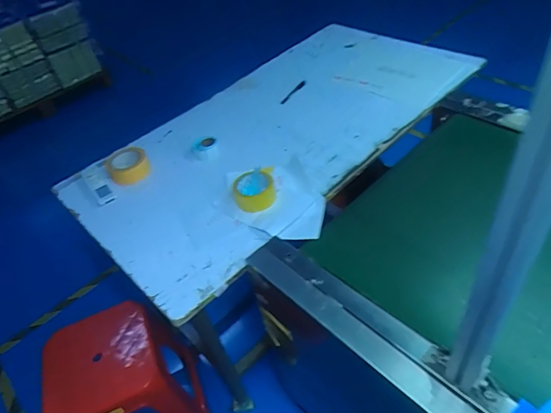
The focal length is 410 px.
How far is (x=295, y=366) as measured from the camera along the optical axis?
140.7 centimetres

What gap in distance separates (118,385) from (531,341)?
929 mm

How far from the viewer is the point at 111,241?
980mm

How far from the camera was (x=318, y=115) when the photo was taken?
127.7 cm

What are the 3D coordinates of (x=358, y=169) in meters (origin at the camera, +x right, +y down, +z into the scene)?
(0.212, -0.095, 1.053)

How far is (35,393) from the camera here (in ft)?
5.04

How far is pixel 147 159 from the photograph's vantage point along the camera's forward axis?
111.3 cm

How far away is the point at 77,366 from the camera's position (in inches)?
43.64

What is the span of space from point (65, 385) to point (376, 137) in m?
1.06

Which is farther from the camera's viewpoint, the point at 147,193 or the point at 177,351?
the point at 177,351

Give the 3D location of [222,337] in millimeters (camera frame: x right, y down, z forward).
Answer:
(-229, 561, 1768)

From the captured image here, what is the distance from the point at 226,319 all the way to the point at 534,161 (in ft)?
5.21

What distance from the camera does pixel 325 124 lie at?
120.6 centimetres

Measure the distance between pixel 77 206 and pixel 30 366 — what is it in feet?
3.37

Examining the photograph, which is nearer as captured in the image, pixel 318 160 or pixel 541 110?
pixel 541 110

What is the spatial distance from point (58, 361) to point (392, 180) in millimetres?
994

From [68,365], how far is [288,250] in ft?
2.34

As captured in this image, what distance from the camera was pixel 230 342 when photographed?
1776 millimetres

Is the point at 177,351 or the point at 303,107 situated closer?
the point at 303,107

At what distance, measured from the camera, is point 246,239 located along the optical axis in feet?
2.99

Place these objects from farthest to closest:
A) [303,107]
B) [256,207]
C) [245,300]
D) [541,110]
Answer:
[245,300] > [303,107] > [256,207] > [541,110]

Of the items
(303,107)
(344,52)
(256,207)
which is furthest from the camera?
(344,52)

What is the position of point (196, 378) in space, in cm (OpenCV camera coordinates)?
(-29.3, 63.9, 153.5)
